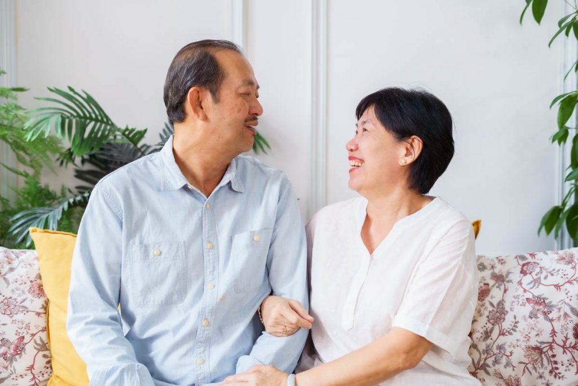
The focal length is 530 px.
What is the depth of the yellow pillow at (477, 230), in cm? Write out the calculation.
Edge pixels: (473, 221), (477, 237)
Real size ≈ 5.6 cm
Apparent size = √((477 − 473)² + (237 − 221)²) = 16 px
Distance = focal length × real size / apparent size = 530 × 5.6 / 16 = 185.5 cm
